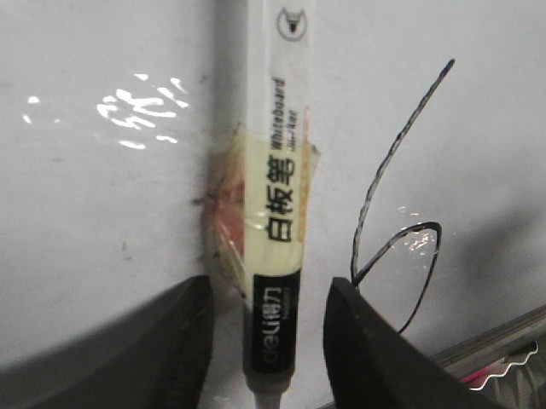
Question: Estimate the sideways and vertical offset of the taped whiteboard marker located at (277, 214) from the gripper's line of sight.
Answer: I'd say 0.001 metres to the right and 0.030 metres up.

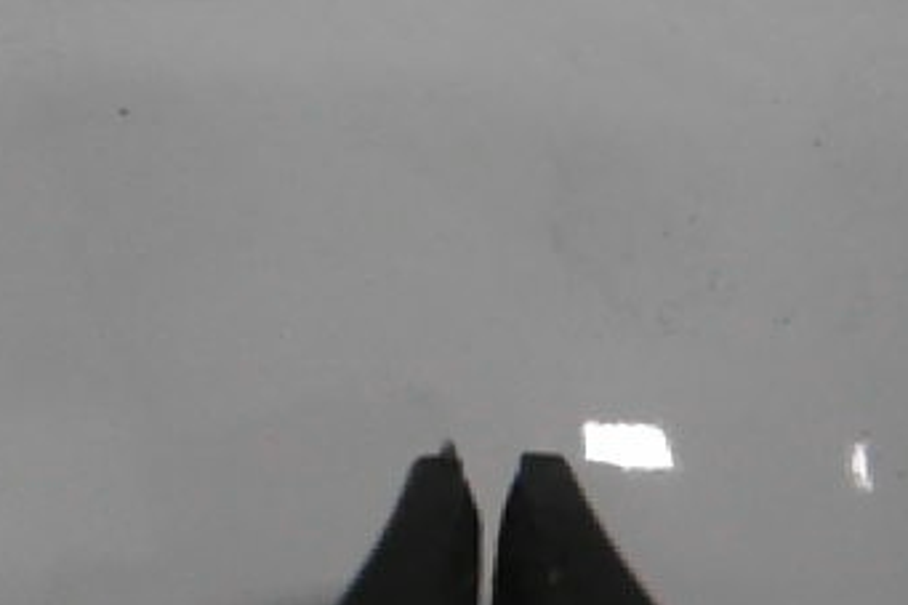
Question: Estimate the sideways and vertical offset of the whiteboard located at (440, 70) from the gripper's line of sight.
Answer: I'd say 0.005 metres to the left and 0.026 metres up.

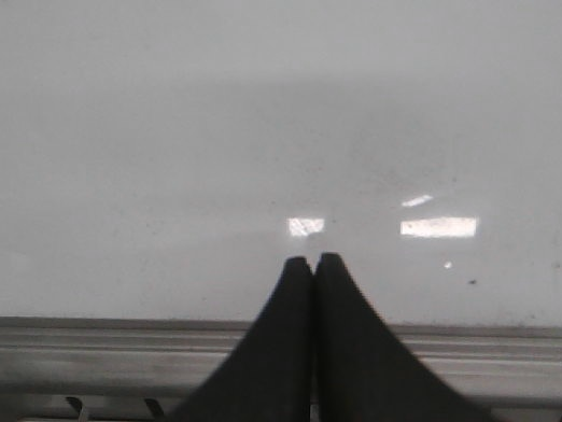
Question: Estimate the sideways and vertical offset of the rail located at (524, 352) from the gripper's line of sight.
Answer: I'd say 0.058 metres to the right and 0.032 metres down.

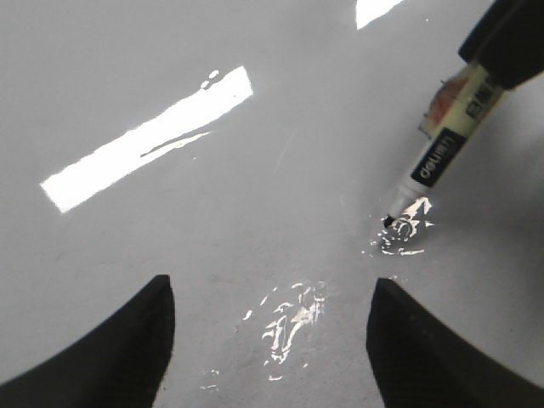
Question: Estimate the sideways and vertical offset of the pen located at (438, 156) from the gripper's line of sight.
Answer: I'd say 0.079 metres to the right and 0.016 metres up.

